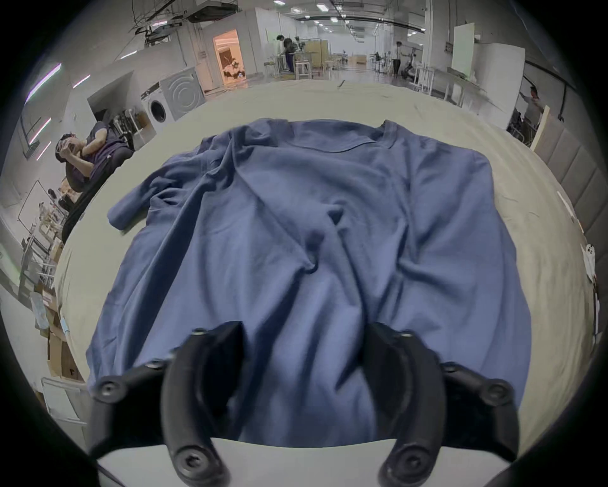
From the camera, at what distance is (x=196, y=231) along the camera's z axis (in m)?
0.189

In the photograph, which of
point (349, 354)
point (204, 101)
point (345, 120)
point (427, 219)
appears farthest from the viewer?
point (204, 101)

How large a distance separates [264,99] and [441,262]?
57.9 centimetres

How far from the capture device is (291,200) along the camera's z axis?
18.5cm

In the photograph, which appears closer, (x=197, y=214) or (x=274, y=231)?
(x=274, y=231)

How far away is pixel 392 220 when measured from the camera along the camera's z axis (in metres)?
0.169

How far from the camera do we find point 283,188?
19.6 cm

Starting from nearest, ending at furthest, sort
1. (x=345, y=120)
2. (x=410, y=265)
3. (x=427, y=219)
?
(x=410, y=265)
(x=427, y=219)
(x=345, y=120)

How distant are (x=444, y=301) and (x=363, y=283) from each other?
0.082m

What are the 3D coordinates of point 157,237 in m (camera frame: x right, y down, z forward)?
(-0.191, -0.009, 0.186)

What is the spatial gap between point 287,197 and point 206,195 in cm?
11.6

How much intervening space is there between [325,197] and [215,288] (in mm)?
147

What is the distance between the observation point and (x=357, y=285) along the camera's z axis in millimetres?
137

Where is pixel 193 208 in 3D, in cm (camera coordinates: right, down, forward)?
(-14.2, -4.6, 20.1)

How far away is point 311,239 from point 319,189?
0.223 feet

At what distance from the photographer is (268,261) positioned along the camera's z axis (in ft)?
0.529

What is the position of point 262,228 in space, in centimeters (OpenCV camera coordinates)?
(-4.2, -1.6, 18.1)

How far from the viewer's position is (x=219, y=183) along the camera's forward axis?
0.225m

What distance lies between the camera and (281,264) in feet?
0.518

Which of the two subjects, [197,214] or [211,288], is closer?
[211,288]

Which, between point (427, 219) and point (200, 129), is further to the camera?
point (200, 129)

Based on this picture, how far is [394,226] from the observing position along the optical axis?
0.166 meters

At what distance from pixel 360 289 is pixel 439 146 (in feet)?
0.886
